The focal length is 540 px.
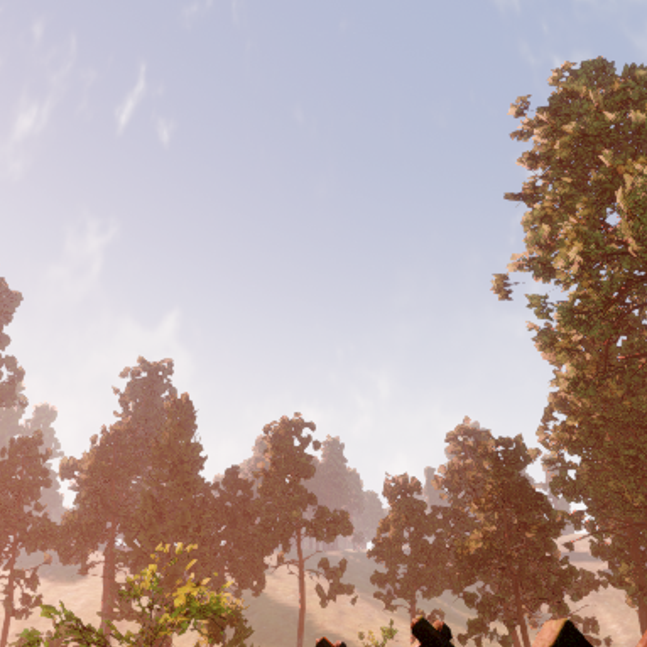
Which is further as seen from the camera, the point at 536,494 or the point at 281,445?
the point at 281,445

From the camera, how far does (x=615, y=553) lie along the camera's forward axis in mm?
46753

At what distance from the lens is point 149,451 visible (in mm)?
66681

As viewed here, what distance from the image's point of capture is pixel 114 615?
47658 millimetres

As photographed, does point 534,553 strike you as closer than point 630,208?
No

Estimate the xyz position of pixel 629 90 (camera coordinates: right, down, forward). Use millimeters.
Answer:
(20238, -15491, 41615)

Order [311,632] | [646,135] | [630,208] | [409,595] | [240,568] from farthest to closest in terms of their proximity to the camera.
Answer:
[311,632] → [240,568] → [409,595] → [646,135] → [630,208]

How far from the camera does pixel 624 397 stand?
4860cm

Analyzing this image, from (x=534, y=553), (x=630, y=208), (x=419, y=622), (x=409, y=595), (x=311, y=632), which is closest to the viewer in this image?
(x=419, y=622)

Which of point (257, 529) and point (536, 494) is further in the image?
point (257, 529)

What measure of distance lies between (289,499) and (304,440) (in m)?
8.03

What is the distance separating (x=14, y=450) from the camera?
5657cm

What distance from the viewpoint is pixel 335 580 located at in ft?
174

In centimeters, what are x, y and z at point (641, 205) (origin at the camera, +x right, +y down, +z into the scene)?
(1734, -631, 3381)

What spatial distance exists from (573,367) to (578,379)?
87 cm

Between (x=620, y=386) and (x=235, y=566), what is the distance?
121ft

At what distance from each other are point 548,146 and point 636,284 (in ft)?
53.2

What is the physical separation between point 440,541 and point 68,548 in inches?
1456

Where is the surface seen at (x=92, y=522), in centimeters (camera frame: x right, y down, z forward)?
(-2338, 2022, 5010)

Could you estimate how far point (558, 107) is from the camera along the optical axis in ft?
164

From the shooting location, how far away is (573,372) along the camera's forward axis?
39208mm

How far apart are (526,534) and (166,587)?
30840mm

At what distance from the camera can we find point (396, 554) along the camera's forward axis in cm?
5239
